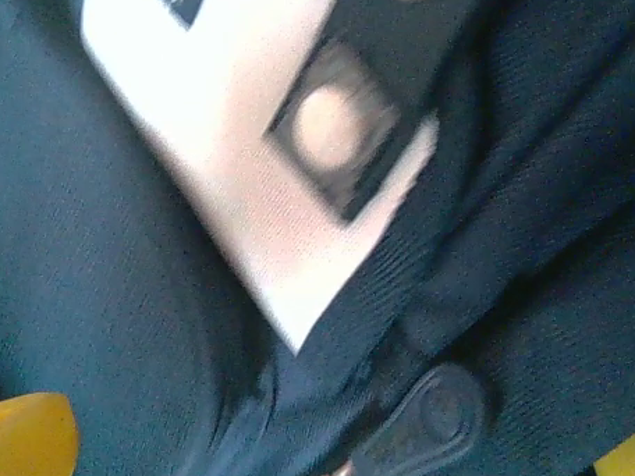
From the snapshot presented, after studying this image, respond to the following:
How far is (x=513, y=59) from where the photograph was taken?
8.3 cm

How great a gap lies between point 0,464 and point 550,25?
10.0 cm

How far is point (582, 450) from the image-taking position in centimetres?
8.0

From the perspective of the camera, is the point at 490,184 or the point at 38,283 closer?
the point at 490,184

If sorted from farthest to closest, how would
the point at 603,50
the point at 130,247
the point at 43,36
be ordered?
the point at 43,36 > the point at 130,247 > the point at 603,50

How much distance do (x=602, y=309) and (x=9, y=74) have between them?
0.178m

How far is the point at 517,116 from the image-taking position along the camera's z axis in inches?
3.27

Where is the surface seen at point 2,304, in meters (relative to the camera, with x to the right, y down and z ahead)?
(-0.103, 0.021, 0.178)

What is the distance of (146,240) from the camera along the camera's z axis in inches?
5.37

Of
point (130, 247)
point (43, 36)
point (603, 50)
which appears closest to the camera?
point (603, 50)

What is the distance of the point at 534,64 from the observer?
3.18 inches

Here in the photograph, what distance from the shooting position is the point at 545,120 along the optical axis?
80mm

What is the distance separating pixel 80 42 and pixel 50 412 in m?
0.112

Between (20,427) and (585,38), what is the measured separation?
0.323 feet

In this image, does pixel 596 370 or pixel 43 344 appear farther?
pixel 43 344

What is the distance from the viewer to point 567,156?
78 millimetres

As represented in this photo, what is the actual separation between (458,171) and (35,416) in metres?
0.076

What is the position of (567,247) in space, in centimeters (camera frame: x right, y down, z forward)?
(3.9, 0.1, 8.5)

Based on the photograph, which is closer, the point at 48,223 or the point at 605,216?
the point at 605,216

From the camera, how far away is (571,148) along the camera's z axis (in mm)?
78

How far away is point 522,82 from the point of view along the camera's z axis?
0.082m

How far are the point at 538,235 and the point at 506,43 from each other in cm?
3.0

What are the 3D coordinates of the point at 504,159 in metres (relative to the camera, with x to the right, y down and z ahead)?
(0.029, -0.012, 0.084)
